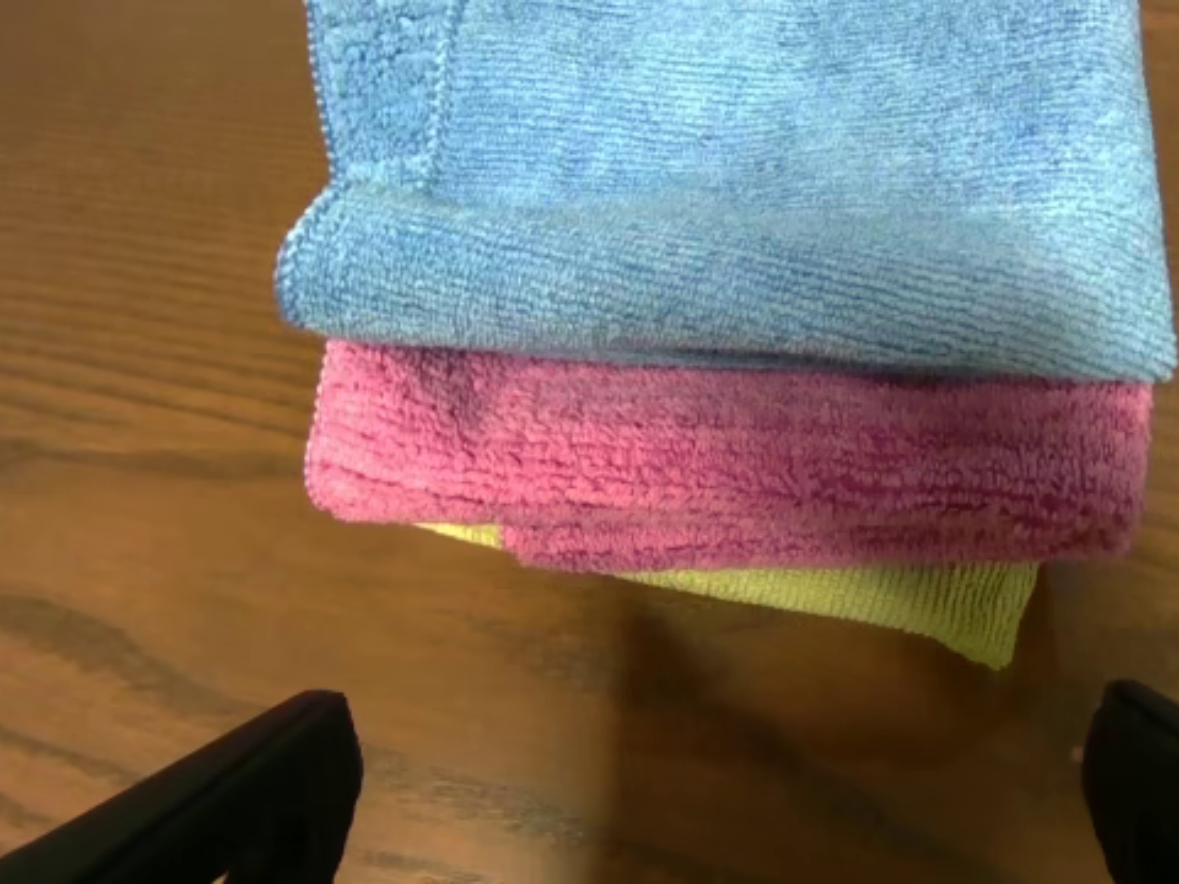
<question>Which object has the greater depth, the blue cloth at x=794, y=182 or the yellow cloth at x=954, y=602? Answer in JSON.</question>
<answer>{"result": "yellow cloth"}</answer>
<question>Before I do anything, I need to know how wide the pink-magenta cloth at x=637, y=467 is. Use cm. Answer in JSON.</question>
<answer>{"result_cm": 3.9}</answer>
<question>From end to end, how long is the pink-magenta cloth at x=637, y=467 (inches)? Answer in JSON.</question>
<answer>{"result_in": 6.0}</answer>
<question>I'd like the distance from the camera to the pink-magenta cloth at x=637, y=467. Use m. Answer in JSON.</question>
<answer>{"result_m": 0.144}</answer>
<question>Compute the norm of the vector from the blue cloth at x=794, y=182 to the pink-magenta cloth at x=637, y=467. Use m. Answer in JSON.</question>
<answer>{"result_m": 0.058}</answer>
